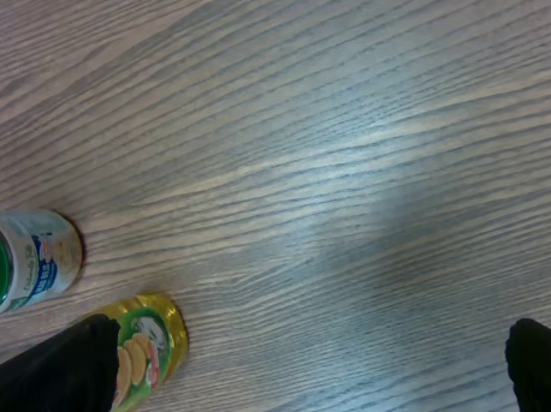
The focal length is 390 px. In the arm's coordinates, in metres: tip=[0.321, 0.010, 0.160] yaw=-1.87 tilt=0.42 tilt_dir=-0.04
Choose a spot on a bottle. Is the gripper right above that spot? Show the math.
Bottle: pixel (10, 250)
Spot straight below the gripper: (351, 240)
Gap right in the picture: about -0.199 m
Gap up in the picture: about -0.003 m
Picture right, in the arm's axes = (cos(yaw), sin(yaw)) = (cos(-1.87), sin(-1.87)) = (-0.295, -0.956)
Picture up, in the arm's axes = (-sin(yaw), cos(yaw)) = (0.956, -0.295)
Move = gap right * picture right + gap up * picture up = -0.199 * (-0.295, -0.956) + (-0.003) * (0.956, -0.295) = (0.056, 0.191) m
Goal = tip + move = (0.321, 0.010) + (0.056, 0.191) = (0.377, 0.201) m
Length of the move = sqrt(0.056^2 + 0.191^2) = 0.199 m
Lined up (within 0.02 m)? 0.199 >= 0.02, so no
